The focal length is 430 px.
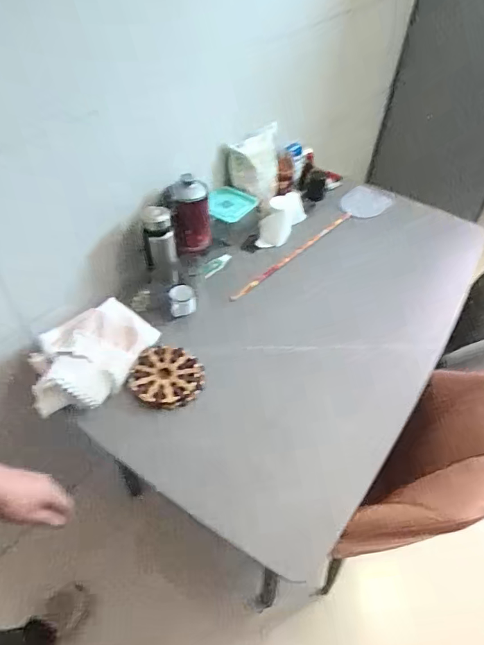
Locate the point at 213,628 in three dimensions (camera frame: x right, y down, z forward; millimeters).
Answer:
(-94, 997, 1395)

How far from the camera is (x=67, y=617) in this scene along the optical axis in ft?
4.340

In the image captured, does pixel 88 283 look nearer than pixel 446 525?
No

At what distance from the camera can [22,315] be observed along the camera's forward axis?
3.926ft

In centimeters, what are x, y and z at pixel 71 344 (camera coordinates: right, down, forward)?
(-39.9, 5.1, 99.9)

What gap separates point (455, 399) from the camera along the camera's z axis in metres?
0.928

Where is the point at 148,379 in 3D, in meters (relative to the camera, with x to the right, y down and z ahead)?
(-0.220, 0.135, 1.011)

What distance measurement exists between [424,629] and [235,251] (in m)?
1.238

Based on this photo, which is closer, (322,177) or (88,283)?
(88,283)

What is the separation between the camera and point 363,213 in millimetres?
1559

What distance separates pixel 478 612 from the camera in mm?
1192

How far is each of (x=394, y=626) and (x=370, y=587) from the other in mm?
111

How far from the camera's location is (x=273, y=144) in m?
1.506

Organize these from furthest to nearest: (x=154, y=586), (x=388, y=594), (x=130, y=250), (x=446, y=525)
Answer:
(x=154, y=586) → (x=388, y=594) → (x=130, y=250) → (x=446, y=525)

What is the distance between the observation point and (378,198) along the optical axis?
161.4 centimetres

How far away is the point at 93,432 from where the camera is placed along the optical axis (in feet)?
3.133

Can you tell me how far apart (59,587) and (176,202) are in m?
1.252

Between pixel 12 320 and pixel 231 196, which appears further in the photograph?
pixel 231 196

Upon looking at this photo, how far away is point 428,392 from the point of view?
976 mm

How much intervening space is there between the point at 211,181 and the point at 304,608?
144.9cm

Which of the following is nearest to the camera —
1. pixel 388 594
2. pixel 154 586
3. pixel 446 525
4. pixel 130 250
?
pixel 446 525

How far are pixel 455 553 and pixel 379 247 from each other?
0.960m

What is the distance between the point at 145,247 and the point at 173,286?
0.128 m
